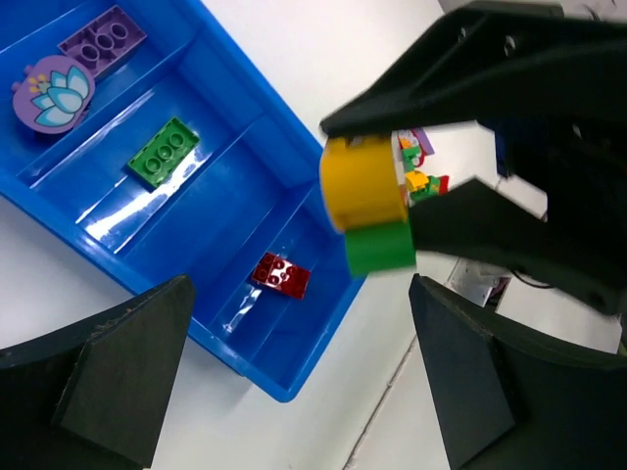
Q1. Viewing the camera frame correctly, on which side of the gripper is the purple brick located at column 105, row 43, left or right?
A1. Left.

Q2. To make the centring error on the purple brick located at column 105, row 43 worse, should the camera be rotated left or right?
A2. Right.

